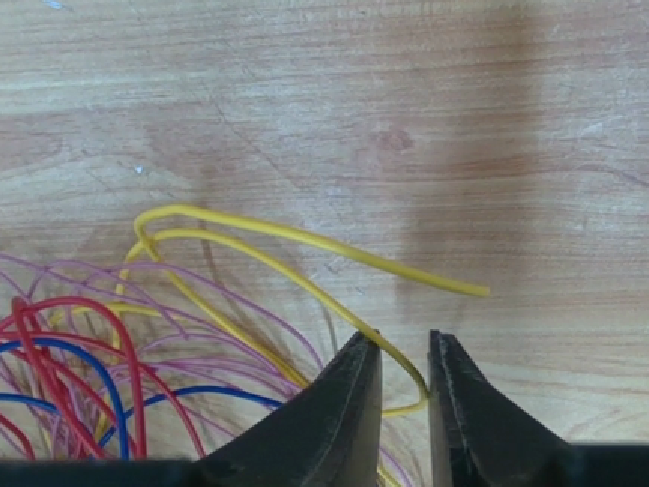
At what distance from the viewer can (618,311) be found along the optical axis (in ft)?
0.496

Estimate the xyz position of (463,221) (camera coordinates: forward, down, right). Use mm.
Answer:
(152, -5, 33)

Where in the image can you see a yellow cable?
(376, 263)

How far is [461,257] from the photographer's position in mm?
156

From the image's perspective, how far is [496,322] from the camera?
16.0 centimetres

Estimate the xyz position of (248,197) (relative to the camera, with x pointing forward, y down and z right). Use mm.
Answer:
(163, -11, -18)

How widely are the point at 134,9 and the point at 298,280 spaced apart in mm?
72

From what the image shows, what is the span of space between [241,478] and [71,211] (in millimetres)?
125

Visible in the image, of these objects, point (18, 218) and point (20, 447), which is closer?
point (18, 218)

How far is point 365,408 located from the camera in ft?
0.347

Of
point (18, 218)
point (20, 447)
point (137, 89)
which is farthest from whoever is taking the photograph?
point (20, 447)

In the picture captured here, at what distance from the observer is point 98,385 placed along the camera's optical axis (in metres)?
0.198

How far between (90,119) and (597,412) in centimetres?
14.9

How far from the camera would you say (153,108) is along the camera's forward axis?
0.524ft

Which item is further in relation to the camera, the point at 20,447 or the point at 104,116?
the point at 20,447

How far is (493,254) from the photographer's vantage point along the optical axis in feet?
0.503

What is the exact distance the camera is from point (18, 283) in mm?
191

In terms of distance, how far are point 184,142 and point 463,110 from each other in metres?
0.067
